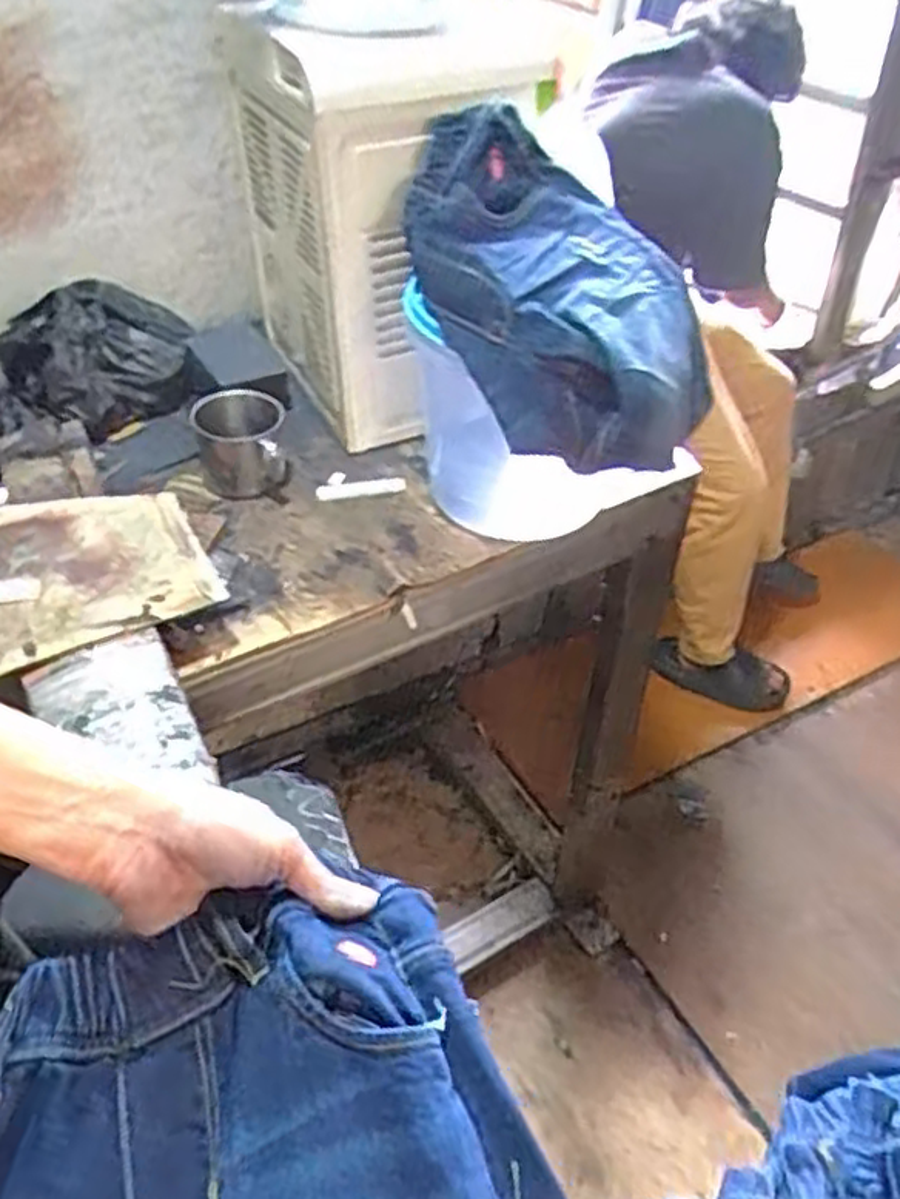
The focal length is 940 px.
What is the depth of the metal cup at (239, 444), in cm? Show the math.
Edge pixels: (239, 389), (239, 499)
Physical size ≈ 10.2 cm
Apparent size = 499 - 389 = 110 px
Depth = focal length · physical size / apparent size = 940 · 10.2 / 110 = 87.2 cm
